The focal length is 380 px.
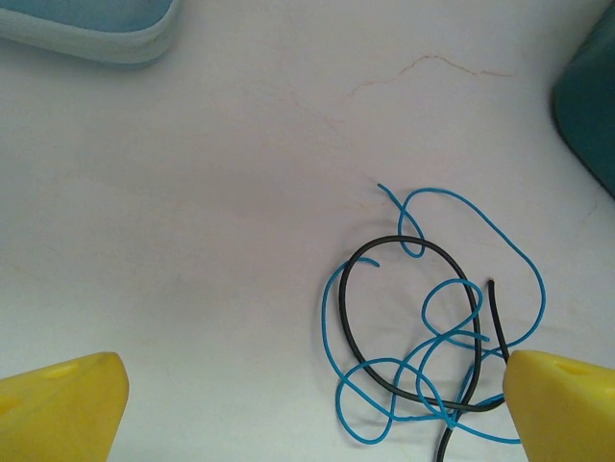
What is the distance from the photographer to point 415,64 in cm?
23.2

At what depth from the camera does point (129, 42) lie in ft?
0.49

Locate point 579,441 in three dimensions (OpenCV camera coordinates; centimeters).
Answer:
(5.0, 3.9, 6.9)

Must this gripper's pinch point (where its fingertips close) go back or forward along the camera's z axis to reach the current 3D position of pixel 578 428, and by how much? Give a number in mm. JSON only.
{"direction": "back", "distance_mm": 24}

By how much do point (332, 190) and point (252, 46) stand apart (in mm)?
87

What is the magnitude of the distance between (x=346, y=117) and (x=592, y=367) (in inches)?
6.44

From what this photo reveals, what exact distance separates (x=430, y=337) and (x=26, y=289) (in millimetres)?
187

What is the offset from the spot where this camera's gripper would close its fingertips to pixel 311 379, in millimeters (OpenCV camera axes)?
(0, 35, 83)

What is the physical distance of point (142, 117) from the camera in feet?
0.57

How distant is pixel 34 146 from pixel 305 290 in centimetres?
13.3

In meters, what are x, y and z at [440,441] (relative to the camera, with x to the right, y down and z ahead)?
(0.068, 0.108, 0.192)

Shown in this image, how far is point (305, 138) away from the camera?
0.20 metres

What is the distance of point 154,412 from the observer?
0.506 ft

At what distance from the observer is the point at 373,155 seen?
21.0 cm

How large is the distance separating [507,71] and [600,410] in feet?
0.83

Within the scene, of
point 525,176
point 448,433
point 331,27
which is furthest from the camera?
point 525,176

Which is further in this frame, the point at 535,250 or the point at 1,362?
the point at 535,250

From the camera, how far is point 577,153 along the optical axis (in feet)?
0.86

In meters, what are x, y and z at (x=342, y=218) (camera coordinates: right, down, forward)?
(0.018, -0.006, 0.197)

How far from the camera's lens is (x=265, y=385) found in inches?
6.69

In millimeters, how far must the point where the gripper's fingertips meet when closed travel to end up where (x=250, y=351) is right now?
84

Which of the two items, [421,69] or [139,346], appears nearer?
[139,346]

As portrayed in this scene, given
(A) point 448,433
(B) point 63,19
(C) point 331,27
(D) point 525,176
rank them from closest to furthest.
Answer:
(B) point 63,19 < (A) point 448,433 < (C) point 331,27 < (D) point 525,176

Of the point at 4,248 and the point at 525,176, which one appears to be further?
the point at 525,176

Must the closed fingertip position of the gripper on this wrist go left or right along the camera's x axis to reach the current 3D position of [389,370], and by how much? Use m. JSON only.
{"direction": "right", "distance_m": 0.040}

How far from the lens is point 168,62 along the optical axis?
0.599 feet

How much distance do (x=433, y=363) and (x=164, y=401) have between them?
0.13 m
